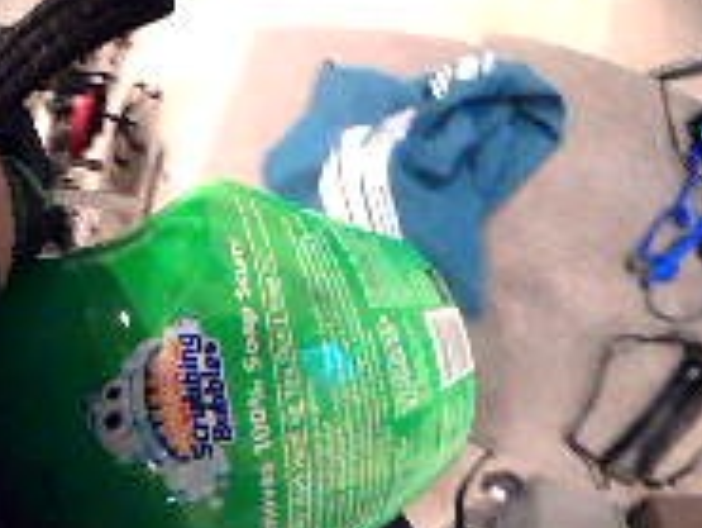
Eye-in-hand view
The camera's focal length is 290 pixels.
The depth of the spot at (559, 157) is 22.2 cm.
Between the spot at (407, 157) and the spot at (552, 237), the nearer to the camera turns out to be the spot at (407, 157).
Relative to the spot at (529, 165), the spot at (316, 138) is further back by 6.0 cm.
By my estimate, the spot at (552, 339) is 24.7 cm from the camera.
The spot at (559, 157) lies at a distance from the spot at (590, 93) of about 8.0 cm.
Looking through the camera, the spot at (590, 93) is about 19.5 cm away.
The Euclidean distance from the spot at (552, 237) to the spot at (407, 157) measures 16.5 cm.
